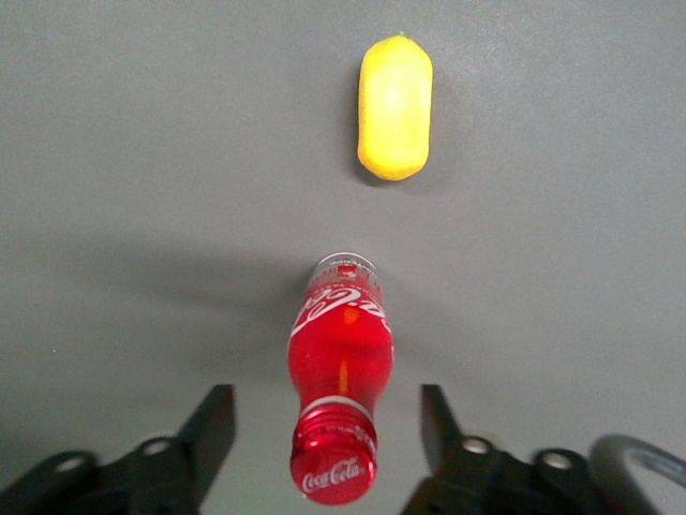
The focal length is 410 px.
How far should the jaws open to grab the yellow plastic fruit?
41mm
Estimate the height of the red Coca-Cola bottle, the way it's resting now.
186mm
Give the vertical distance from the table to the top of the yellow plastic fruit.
45mm
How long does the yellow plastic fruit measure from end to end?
81mm
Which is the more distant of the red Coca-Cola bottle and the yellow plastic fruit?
the yellow plastic fruit
